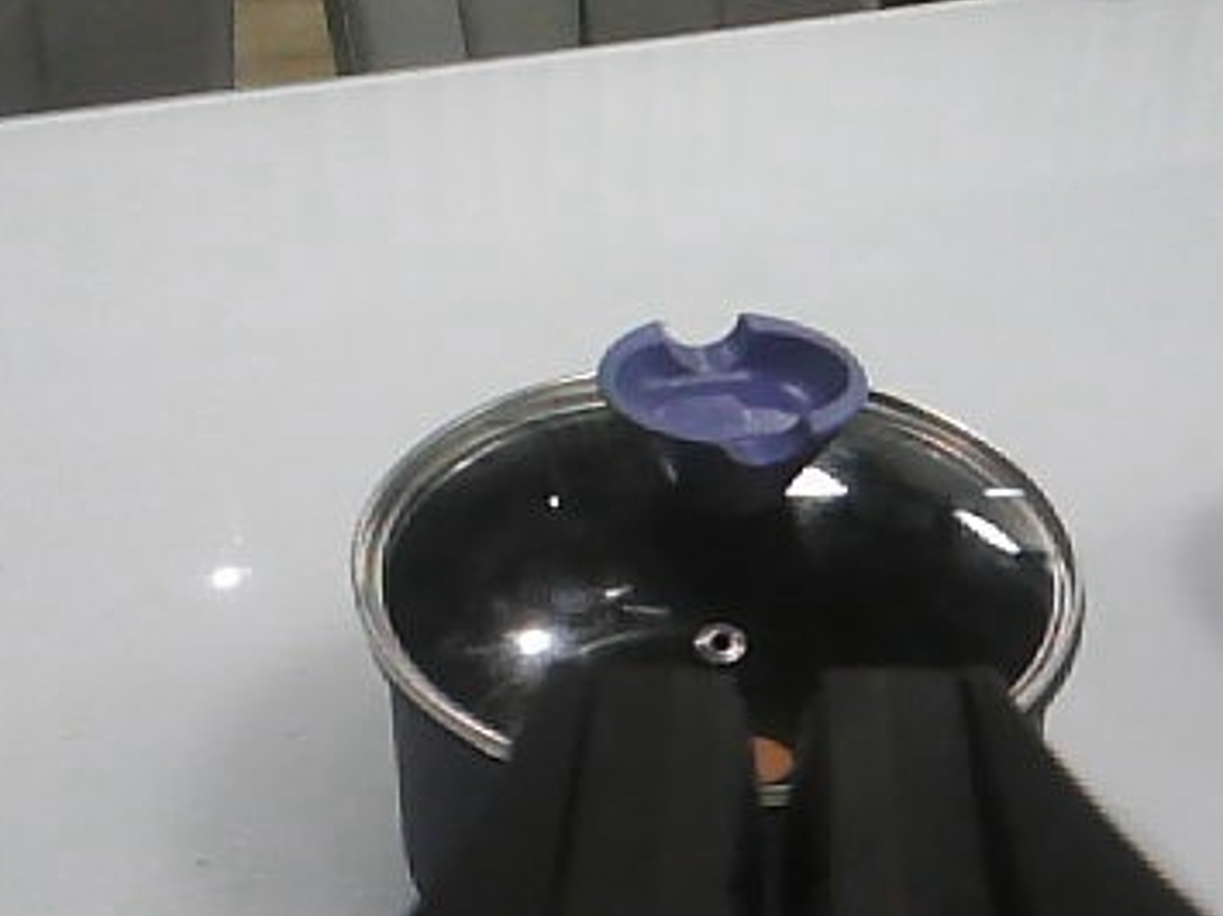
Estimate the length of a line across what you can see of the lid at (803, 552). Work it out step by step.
Actual size ~ 16.7 cm
Endpoints: (356, 575), (1065, 540)
Apparent size = sqrt((1065 - 356)**2 + (575 - 540)**2) = 710 px
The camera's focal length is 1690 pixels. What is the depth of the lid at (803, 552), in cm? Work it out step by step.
Distance = focal length * actual size / apparent size = 1690 * 16.7 / 710 = 39.8 cm
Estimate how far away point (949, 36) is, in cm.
100.8
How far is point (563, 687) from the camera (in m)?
0.110
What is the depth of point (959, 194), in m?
0.810
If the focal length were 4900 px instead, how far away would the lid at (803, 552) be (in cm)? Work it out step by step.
Distance = focal length * actual size / apparent size = 4900 * 16.7 / 710 = 115.3 cm
